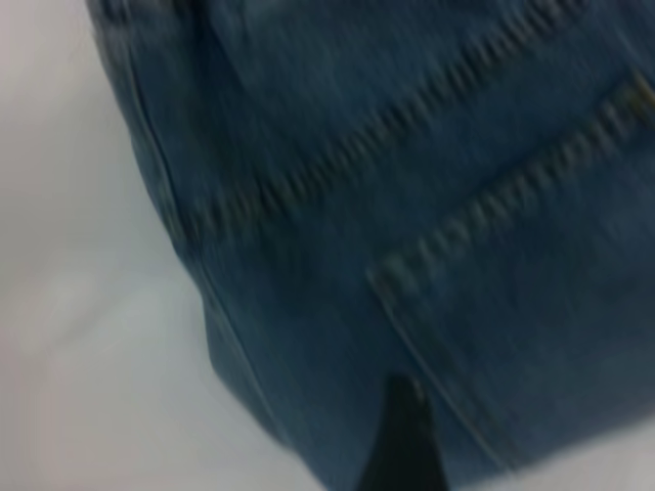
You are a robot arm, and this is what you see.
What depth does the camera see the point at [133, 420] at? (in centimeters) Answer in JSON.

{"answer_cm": 28.3}

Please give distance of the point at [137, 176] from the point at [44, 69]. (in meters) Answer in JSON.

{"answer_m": 0.063}

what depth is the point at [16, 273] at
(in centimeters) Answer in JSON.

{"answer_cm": 28.4}

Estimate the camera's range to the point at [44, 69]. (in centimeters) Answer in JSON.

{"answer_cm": 27.7}

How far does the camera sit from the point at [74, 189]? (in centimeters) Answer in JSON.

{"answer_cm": 27.9}

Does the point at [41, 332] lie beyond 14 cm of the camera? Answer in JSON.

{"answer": true}

